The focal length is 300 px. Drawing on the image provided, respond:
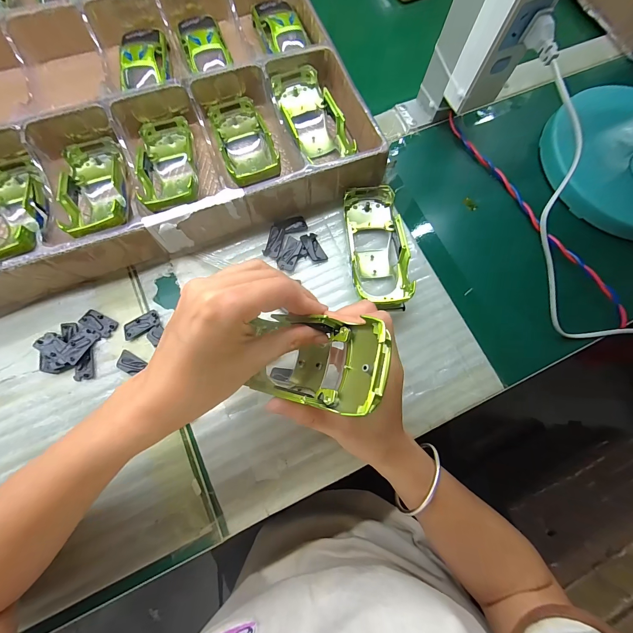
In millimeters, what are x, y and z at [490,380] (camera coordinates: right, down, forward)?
(166, 61, 284)

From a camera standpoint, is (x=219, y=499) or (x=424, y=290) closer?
(x=219, y=499)

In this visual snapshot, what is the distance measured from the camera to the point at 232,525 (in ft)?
0.812

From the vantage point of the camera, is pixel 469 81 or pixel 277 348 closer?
pixel 277 348

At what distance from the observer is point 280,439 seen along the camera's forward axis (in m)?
0.262

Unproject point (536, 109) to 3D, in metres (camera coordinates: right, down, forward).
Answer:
(0.263, -0.248, 0.356)

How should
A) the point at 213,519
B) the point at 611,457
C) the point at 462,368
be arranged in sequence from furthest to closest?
the point at 611,457, the point at 462,368, the point at 213,519

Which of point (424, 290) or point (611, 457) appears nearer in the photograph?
point (424, 290)

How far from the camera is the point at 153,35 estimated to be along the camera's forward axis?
1.162 feet

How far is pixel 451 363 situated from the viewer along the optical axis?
11.24 inches

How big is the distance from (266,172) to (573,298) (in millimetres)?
320

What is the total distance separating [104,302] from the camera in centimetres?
29.3

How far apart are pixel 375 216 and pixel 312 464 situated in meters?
0.251

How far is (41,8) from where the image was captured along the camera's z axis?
0.322 metres

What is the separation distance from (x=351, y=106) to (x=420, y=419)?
32.5cm

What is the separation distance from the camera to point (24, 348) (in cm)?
27.7

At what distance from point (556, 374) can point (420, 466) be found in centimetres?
93.0

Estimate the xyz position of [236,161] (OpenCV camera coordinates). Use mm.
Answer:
(-87, -169, 324)

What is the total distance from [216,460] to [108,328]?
164 millimetres

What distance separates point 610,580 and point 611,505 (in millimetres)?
197

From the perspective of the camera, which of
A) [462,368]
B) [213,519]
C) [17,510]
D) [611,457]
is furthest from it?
[611,457]

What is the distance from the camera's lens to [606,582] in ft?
1.238

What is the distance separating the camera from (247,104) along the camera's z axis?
33.8cm
